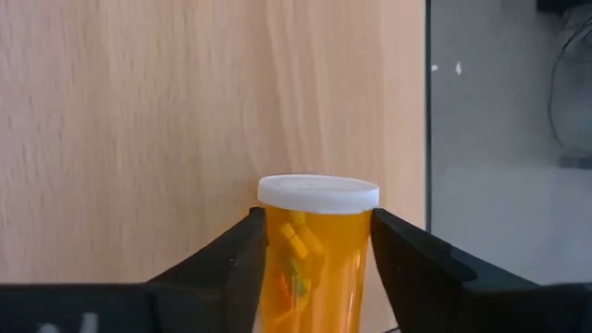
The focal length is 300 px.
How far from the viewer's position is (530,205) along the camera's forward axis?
1816 millimetres

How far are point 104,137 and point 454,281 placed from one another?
0.379 feet

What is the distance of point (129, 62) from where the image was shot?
109 mm

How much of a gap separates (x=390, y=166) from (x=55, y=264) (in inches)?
5.85

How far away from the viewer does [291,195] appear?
9.7 cm

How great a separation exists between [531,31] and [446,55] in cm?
68.9

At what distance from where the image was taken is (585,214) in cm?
207.3

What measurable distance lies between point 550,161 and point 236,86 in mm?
2387

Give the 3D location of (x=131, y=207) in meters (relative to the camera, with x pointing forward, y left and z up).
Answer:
(0.112, 0.061, -0.015)

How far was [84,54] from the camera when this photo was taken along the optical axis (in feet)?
0.338

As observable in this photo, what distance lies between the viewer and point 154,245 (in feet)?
0.379

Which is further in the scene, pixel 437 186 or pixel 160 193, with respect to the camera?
pixel 437 186

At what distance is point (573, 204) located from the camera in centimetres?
200.9

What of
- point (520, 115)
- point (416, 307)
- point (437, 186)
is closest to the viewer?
point (416, 307)

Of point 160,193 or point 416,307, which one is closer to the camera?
point 416,307

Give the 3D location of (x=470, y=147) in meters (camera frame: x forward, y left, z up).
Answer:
(1.570, -0.927, 0.106)

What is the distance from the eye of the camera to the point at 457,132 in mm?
1527

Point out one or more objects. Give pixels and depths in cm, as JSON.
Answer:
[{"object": "orange bottle", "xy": [317, 250], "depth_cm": 9.7}]
